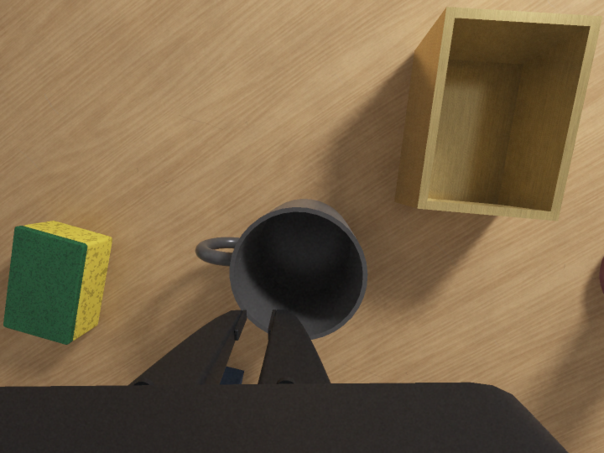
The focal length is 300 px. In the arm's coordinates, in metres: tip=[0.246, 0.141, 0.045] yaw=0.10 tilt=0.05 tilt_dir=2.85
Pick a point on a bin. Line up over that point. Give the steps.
Bin: pixel (495, 111)
Spot straight below the gripper: (289, 248)
Offset right in the picture: about 0.177 m
Offset up in the picture: about 0.115 m
Picture right, in the arm's axes = (cos(yaw), sin(yaw)) = (cos(0.10), sin(0.10)) = (0.995, 0.100)
Picture up, in the arm's axes = (-sin(yaw), cos(yaw)) = (-0.100, 0.995)
Move = offset right * picture right + offset up * picture up = 0.177 * (0.995, 0.100) + 0.115 * (-0.100, 0.995) = (0.165, 0.132) m
Target = tip + move = (0.246, 0.141) + (0.165, 0.132) = (0.411, 0.273) m
Length of the move = sqrt(0.165^2 + 0.132^2) = 0.211 m
Lined up already (within 0.02 m)? 0.211 >= 0.02, so no
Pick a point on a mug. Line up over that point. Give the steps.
Mug: pixel (294, 267)
Spot straight below the gripper: (289, 248)
Offset right in the picture: about 0.005 m
Offset up in the picture: about -0.019 m
Picture right, in the arm's axes = (cos(yaw), sin(yaw)) = (cos(0.10), sin(0.10)) = (0.995, 0.100)
Picture up, in the arm's axes = (-sin(yaw), cos(yaw)) = (-0.100, 0.995)
Move = offset right * picture right + offset up * picture up = 0.005 * (0.995, 0.100) + (-0.019) * (-0.100, 0.995) = (0.007, -0.018) m
Target = tip + move = (0.246, 0.141) + (0.007, -0.018) = (0.253, 0.123) m
Length of the move = sqrt(0.007^2 + (-0.018)^2) = 0.019 m
Lined up already (within 0.02 m)? 0.019 < 0.02, so yes
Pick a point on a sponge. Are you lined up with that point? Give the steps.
Sponge: pixel (56, 280)
Spot straight below the gripper: (289, 248)
Offset right in the picture: about -0.199 m
Offset up in the picture: about -0.019 m
Picture right, in the arm's axes = (cos(yaw), sin(yaw)) = (cos(0.10), sin(0.10)) = (0.995, 0.100)
Picture up, in the arm's axes = (-sin(yaw), cos(yaw)) = (-0.100, 0.995)
Move = offset right * picture right + offset up * picture up = -0.199 * (0.995, 0.100) + (-0.019) * (-0.100, 0.995) = (-0.196, -0.039) m
Target = tip + move = (0.246, 0.141) + (-0.196, -0.039) = (0.050, 0.102) m
Length of the move = sqrt((-0.196)^2 + (-0.039)^2) = 0.200 m
Lined up (within 0.02 m)? 0.200 >= 0.02, so no
